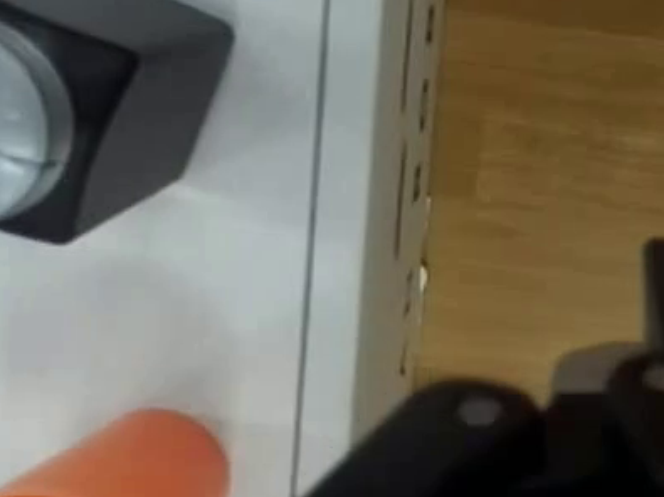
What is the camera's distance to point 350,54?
0.253 meters

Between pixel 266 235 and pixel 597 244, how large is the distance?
0.128 m

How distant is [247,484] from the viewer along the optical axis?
279 millimetres

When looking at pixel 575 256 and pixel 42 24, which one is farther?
pixel 575 256

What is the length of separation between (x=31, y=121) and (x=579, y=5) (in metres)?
0.191

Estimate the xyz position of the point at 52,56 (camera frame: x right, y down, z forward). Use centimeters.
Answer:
(-4.0, -2.9, 19.8)

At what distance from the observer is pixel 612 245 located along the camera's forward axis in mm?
356

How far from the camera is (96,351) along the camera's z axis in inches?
10.95

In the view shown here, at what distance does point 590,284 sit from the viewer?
1.181 feet

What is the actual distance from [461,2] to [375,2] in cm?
10.9

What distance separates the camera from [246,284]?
269 mm

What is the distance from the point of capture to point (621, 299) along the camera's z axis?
1.178 feet

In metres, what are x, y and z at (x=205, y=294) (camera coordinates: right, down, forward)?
(-0.025, 0.009, 0.271)

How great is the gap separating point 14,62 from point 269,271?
8.6 centimetres

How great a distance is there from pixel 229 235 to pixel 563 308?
0.434ft

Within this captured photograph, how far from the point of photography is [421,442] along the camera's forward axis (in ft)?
0.381

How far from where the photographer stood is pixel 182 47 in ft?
0.745

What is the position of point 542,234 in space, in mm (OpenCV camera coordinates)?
(61, -4, 360)

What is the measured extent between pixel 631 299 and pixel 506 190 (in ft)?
0.162
